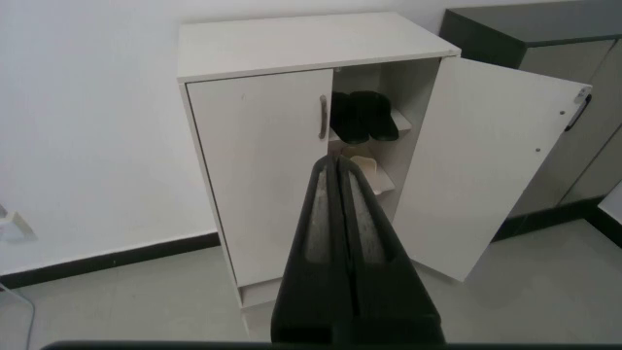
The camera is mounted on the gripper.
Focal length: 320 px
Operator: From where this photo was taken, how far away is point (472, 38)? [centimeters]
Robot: approx. 72.2 centimeters
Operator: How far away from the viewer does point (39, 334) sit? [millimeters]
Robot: approx. 895 millimeters
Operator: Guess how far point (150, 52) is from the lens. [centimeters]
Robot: approx. 67.1 centimeters
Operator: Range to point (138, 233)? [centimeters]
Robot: approx. 98.6 centimeters
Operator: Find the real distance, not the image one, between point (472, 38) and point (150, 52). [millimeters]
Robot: approx. 705 millimeters
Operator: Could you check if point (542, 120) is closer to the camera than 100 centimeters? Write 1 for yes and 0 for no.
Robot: 1
